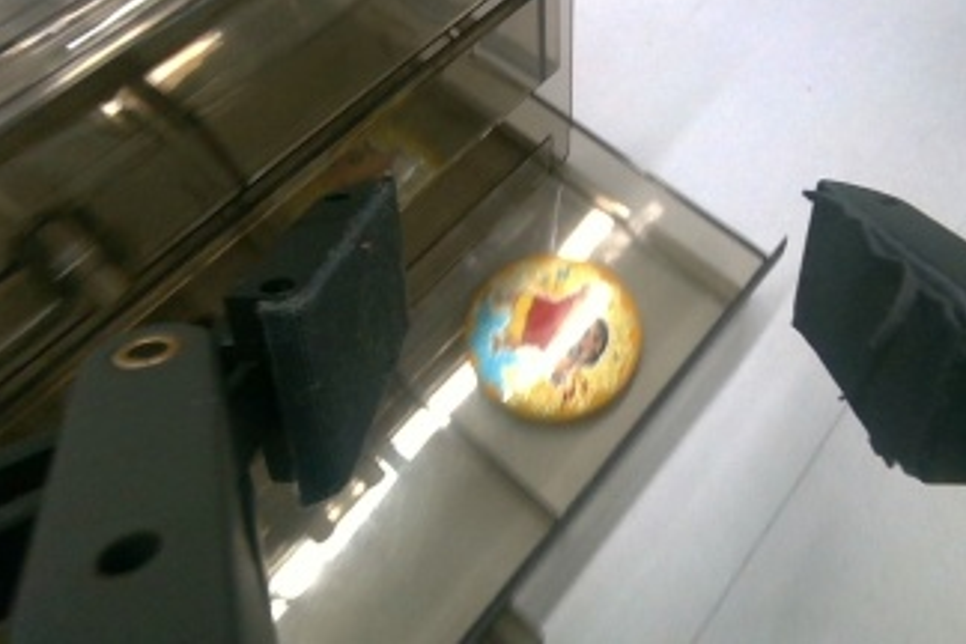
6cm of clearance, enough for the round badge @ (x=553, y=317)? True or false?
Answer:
true
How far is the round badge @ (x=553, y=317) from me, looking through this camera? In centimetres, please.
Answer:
~16.4cm
